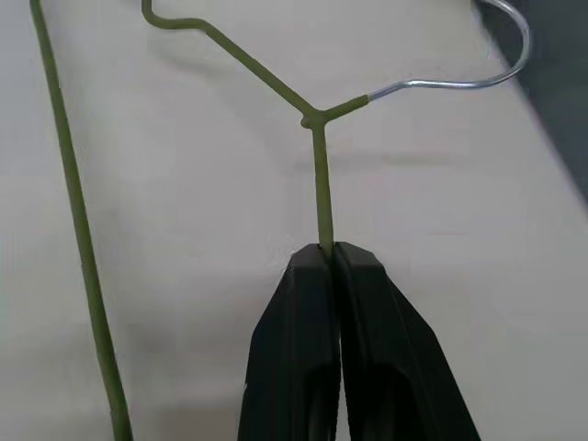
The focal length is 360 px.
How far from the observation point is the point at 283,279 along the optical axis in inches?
3.06

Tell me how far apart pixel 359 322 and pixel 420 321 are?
13 mm

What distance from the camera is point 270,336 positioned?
0.214 ft

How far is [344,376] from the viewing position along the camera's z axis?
7.2 centimetres

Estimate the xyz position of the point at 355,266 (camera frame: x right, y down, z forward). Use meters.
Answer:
(0.014, 0.010, 0.077)

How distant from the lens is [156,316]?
0.113m

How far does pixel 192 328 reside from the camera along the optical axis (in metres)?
0.115

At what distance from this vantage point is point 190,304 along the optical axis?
0.391ft

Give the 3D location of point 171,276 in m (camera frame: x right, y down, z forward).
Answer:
(-0.041, 0.019, 0.122)

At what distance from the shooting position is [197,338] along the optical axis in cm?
11.4

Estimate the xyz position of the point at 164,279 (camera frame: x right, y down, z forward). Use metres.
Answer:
(-0.042, 0.020, 0.121)

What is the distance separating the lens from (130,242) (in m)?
0.123

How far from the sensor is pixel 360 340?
64 millimetres
